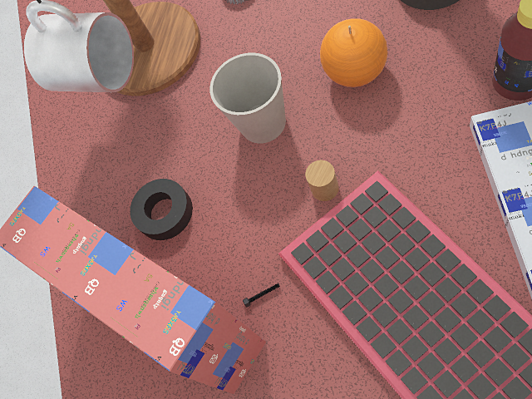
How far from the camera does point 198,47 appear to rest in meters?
0.705

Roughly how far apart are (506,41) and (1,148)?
1.474 meters

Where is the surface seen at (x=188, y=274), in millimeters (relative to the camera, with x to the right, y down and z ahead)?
(-80, 77, 594)

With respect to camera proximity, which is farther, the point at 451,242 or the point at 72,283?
the point at 451,242

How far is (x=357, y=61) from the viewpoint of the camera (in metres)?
0.585

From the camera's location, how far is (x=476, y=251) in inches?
21.10

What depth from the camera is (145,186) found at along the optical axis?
627 millimetres

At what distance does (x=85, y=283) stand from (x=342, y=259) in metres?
0.235

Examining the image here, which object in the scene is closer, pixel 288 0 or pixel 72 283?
pixel 72 283

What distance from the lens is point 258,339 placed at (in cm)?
52.3

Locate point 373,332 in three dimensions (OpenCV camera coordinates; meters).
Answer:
(0.095, 0.117, 0.512)

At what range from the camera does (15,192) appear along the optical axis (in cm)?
156.2

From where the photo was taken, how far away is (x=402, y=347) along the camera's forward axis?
1.643 feet

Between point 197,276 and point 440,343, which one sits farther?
point 197,276

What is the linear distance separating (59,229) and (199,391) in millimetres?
204

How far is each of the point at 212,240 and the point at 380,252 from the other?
175mm

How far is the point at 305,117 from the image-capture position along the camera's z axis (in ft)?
2.091

